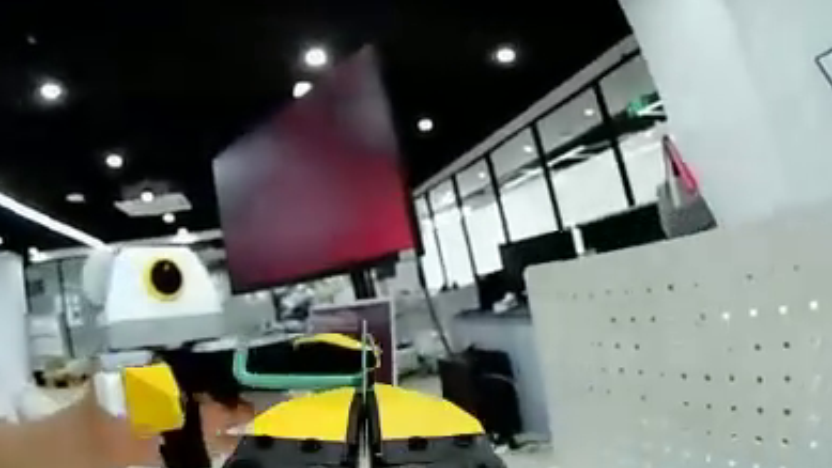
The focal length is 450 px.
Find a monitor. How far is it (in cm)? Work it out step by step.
Location: (311, 193)
Edge pixels: (290, 105), (328, 271)
Apparent size = sqrt((328 - 290)**2 + (271 - 105)**2) = 170 px
Physical size ~ 33.3 cm
Depth = focal length * physical size / apparent size = 450 * 33.3 / 170 = 88.1 cm
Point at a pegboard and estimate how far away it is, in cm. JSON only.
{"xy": [672, 349], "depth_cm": 28.8}
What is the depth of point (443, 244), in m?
6.85
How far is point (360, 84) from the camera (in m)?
0.74
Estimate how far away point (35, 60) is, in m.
2.49
